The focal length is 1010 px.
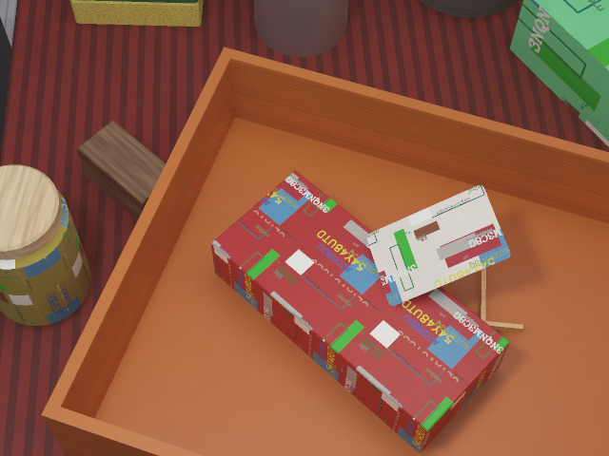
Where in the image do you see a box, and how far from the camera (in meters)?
[352, 313], 0.661 meters

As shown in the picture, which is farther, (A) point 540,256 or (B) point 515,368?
(A) point 540,256

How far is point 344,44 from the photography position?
84.0cm

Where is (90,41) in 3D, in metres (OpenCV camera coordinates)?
(-0.178, -0.156, 0.838)

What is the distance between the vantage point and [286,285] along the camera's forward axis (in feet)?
2.200

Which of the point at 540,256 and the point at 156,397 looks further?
the point at 540,256

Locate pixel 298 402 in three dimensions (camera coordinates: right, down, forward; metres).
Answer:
(-0.004, 0.118, 0.677)

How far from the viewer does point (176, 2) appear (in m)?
0.820

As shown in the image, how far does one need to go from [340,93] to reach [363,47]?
12.6 centimetres

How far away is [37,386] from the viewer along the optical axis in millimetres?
684

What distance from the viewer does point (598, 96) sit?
76.9 cm

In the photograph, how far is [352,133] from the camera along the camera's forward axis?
2.502ft

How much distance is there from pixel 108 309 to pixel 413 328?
196 mm

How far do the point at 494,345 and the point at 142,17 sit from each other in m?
0.406

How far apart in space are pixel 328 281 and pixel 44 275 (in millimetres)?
185

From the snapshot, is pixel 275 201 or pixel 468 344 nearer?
pixel 468 344

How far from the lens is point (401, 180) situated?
769 mm

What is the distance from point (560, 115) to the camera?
805 millimetres

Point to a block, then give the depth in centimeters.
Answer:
[121, 167], 72.7 centimeters
